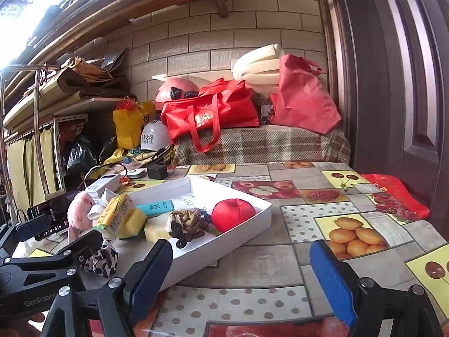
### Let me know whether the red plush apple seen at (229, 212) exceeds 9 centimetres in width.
no

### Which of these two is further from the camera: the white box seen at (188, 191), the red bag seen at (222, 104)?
the red bag

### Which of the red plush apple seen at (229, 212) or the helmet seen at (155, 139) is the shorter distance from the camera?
the red plush apple

